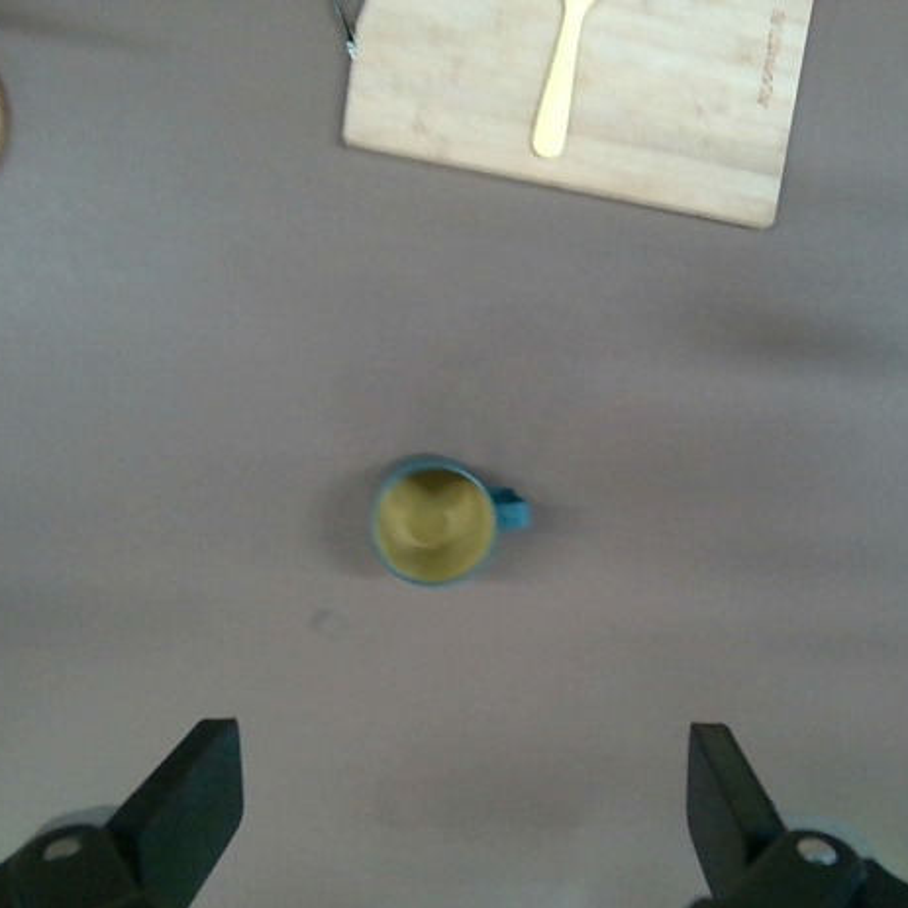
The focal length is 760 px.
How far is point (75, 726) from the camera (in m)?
0.573
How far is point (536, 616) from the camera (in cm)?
61.7
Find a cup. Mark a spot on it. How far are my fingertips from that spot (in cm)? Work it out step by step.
Where the fingertips would meet: pixel (464, 766), depth: about 16.4 cm
Cup: pixel (438, 522), depth: about 57.7 cm
Ahead = object depth - fingertip depth = 57.7 - 16.4 = 41.3 cm
Right of the fingertips: about -4.5 cm
Down from the fingertips: about -2.9 cm
Straight-line distance = sqrt(ahead^2 + right^2 + down^2) = sqrt(41.3^2 + (-4.5)^2 + (-2.9)^2) = 41.6 cm
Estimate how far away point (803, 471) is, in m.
0.638
